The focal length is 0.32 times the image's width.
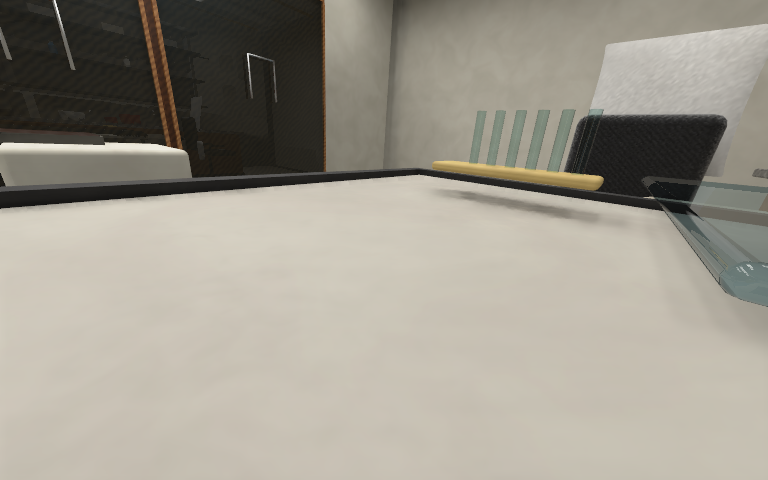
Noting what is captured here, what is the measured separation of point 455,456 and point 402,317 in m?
0.08

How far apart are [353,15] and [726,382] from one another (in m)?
5.14

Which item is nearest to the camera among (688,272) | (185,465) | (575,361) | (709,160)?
(185,465)

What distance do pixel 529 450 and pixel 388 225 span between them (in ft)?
0.93

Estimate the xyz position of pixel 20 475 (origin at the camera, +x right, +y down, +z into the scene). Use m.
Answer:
(-0.114, 0.074, 0.085)

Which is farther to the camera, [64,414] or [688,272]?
[688,272]

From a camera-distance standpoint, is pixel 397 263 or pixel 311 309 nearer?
pixel 311 309

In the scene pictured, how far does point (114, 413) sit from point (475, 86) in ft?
16.40

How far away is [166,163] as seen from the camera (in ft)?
4.38

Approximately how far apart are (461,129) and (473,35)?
130.5 centimetres

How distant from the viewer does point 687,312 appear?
203 millimetres

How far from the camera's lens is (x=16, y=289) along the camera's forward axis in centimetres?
17.6

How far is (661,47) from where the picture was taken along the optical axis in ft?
3.76

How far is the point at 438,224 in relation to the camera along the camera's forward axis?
38.5 centimetres

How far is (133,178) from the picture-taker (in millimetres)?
1257

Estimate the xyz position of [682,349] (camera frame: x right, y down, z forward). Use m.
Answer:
(0.179, 0.066, 0.163)

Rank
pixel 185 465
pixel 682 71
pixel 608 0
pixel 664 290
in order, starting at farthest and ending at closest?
pixel 608 0 > pixel 682 71 > pixel 664 290 > pixel 185 465

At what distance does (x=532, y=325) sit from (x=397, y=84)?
571.7 centimetres

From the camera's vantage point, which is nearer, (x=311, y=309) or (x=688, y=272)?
(x=311, y=309)

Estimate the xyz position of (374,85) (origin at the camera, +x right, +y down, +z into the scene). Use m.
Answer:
(-0.162, -2.642, 4.637)

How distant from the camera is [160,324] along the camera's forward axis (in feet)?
0.50

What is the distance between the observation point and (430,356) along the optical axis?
0.14 meters

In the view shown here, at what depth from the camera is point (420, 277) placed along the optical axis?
228 mm
